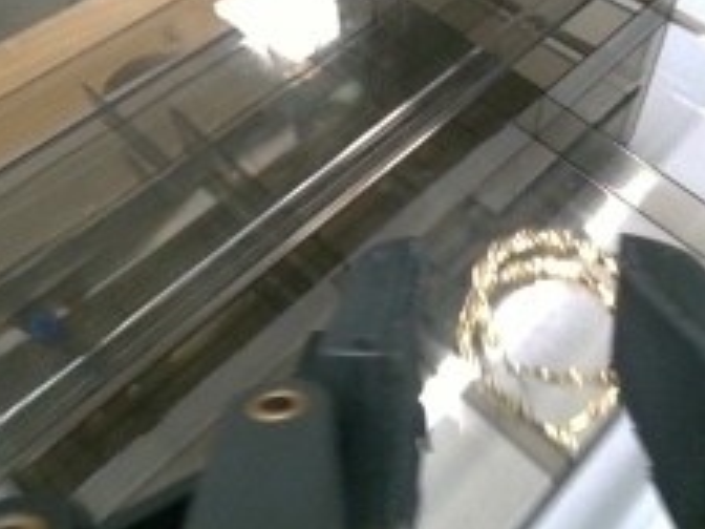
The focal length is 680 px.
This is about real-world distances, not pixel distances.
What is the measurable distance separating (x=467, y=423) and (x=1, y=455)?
0.140 meters

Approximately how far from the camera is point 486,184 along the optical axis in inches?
7.58

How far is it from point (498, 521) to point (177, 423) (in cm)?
10.8

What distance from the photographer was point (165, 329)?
13.3cm

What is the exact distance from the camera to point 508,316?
0.789 feet

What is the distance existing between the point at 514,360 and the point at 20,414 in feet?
0.507

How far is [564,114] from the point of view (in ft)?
0.674

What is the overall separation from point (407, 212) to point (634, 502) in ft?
0.390

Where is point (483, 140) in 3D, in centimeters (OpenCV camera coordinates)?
(3.4, -3.3, 17.5)

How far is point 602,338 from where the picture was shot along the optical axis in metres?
0.233

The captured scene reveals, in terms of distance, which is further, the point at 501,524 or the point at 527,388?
the point at 527,388

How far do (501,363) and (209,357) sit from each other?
11.9 cm

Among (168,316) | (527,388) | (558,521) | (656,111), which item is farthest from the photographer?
(656,111)

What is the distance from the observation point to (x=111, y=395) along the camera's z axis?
13.1cm

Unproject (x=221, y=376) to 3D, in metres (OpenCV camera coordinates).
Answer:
(-0.027, 0.024, 0.152)

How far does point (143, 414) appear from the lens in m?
0.140

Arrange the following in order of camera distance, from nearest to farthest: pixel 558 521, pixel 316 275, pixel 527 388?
pixel 316 275, pixel 558 521, pixel 527 388

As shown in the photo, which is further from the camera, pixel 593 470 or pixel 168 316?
pixel 593 470

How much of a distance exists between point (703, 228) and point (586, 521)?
12.5cm

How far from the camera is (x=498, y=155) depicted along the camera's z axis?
0.187 meters

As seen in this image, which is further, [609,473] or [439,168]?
[609,473]

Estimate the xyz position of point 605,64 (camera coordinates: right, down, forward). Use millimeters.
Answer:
(79, -63, 203)

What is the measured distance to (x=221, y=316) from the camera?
0.140 m
